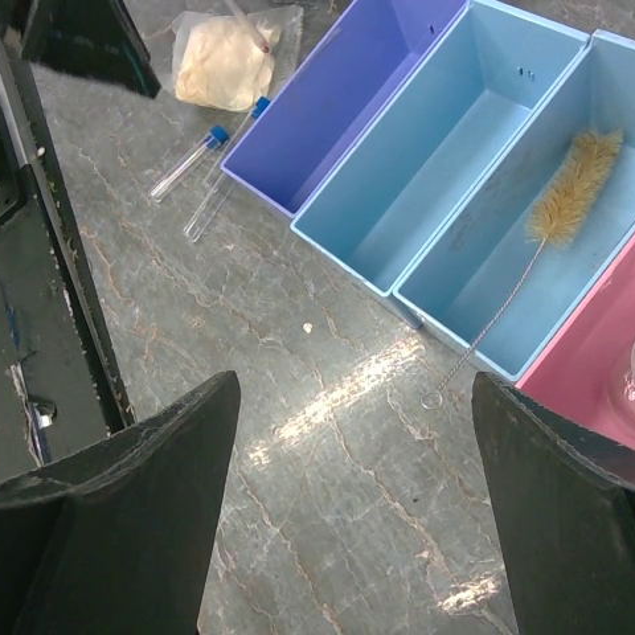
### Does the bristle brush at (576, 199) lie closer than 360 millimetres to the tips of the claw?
yes

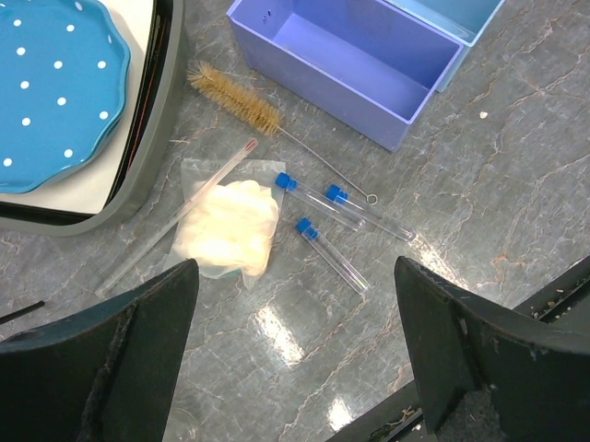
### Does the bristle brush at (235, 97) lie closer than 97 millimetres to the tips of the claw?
no

